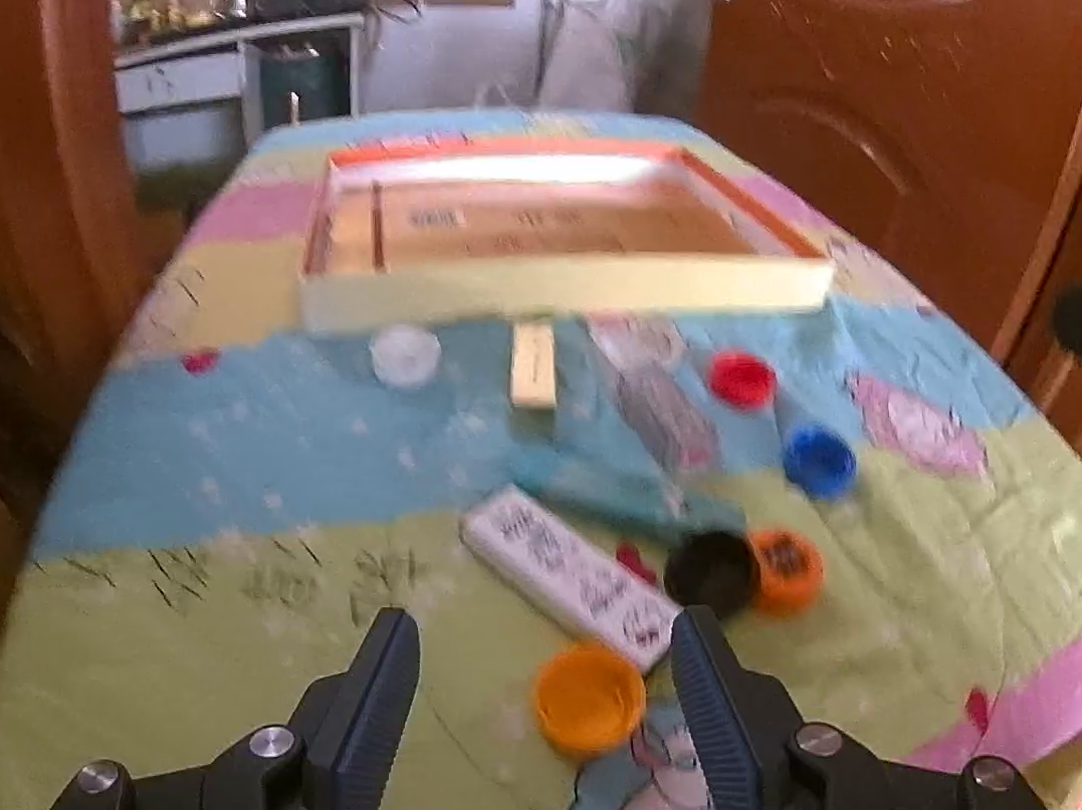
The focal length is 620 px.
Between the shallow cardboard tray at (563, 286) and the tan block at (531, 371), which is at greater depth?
The shallow cardboard tray.
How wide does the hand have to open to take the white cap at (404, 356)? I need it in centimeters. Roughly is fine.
Roughly 3 cm.
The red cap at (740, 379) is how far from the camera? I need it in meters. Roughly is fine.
Estimated at 0.28 m.
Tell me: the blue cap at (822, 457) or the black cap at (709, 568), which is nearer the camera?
The black cap sits closer.
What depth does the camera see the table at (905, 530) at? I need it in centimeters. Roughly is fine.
About 22 cm from the camera.
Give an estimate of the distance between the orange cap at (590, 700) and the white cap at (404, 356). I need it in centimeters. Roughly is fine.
17 cm or so.
